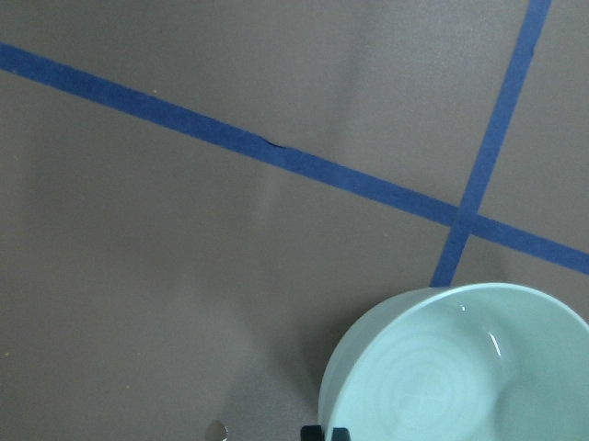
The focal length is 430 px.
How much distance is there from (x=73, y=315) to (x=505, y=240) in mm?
198

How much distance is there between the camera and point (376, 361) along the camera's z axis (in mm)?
195

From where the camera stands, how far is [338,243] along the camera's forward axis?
0.192 meters

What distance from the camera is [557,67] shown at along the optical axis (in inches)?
7.66

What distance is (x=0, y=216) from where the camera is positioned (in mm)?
172

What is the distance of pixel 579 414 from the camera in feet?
0.575

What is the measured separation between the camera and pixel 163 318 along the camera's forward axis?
0.611 feet

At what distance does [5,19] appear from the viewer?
163 millimetres

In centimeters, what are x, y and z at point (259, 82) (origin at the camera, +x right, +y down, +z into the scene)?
(-1.5, -5.9, 17.8)

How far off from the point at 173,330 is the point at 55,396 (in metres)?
0.058

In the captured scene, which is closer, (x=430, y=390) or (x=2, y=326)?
(x=2, y=326)

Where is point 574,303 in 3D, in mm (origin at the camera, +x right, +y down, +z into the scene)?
(140, 41, 212)

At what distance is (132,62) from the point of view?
17.1cm

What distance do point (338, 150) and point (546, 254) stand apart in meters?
0.115

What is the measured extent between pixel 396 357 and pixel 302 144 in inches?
4.17

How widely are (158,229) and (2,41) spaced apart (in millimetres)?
93

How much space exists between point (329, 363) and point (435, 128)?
0.382ft

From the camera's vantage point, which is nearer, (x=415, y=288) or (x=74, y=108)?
(x=74, y=108)

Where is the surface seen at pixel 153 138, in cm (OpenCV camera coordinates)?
(-5.8, -3.5, 17.6)

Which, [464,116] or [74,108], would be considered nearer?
[74,108]

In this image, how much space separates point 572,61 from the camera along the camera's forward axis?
195 mm
